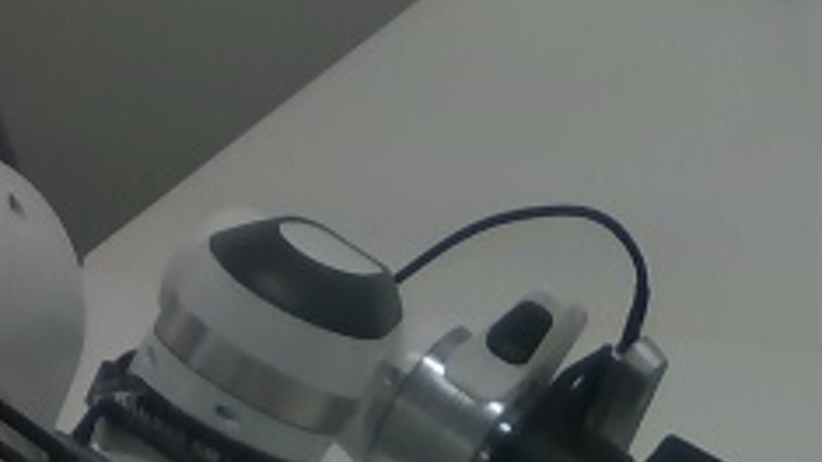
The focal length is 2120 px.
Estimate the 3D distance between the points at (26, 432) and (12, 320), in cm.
6.7
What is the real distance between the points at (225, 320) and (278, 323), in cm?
2.3
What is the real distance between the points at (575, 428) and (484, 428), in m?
0.047
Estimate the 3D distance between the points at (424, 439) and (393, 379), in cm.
3.2
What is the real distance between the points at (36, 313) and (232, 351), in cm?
19.3
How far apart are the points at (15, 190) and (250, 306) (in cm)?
19.2
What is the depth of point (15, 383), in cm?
73.9
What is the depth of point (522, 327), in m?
1.014
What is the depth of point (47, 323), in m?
0.738
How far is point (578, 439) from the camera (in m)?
1.023
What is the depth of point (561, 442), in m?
1.016
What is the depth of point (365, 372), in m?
0.955
